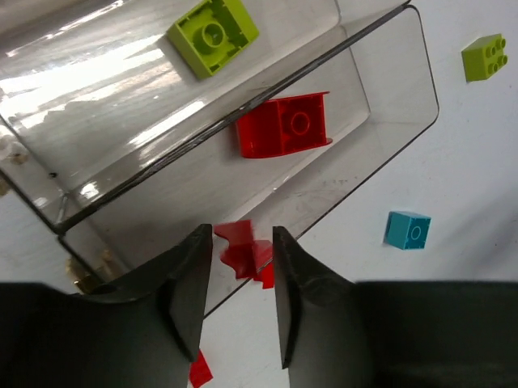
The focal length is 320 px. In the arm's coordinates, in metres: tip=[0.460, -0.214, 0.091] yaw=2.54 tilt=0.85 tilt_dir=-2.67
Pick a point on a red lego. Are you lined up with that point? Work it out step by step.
Red lego: at (286, 125)
Spot straight below the gripper: (240, 232)
Error right in the image ≈ 0.042 m
Error up in the image ≈ 0.052 m
Image right, in the arm's axes = (cos(yaw), sin(yaw)) = (cos(2.54), sin(2.54)) = (-0.824, 0.566)
Image up, in the arm's axes = (-sin(yaw), cos(yaw)) = (-0.566, -0.824)
Move = error right × image right + error up × image up = 0.042 × (-0.824, 0.566) + 0.052 × (-0.566, -0.824) = (-0.064, -0.019) m
Goal = tip + move = (0.460, -0.214) + (-0.064, -0.019) = (0.396, -0.233) m
Length of the move = √((-0.064)² + (-0.019)²) = 0.067 m
Lined up (within 0.02 m)? 0.067 ≥ 0.02, so no
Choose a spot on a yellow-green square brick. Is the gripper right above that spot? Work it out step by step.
Yellow-green square brick: at (484, 56)
Spot straight below the gripper: (240, 232)
Error right in the image ≈ 0.274 m
Error up in the image ≈ 0.122 m
Image right, in the arm's axes = (cos(yaw), sin(yaw)) = (cos(2.54), sin(2.54)) = (-0.824, 0.566)
Image up, in the arm's axes = (-sin(yaw), cos(yaw)) = (-0.566, -0.824)
Move = error right × image right + error up × image up = 0.274 × (-0.824, 0.566) + 0.122 × (-0.566, -0.824) = (-0.295, 0.055) m
Goal = tip + move = (0.460, -0.214) + (-0.295, 0.055) = (0.165, -0.159) m
Length of the move = √((-0.295)² + 0.055²) = 0.300 m
Lined up (within 0.02 m)? 0.300 ≥ 0.02, so no
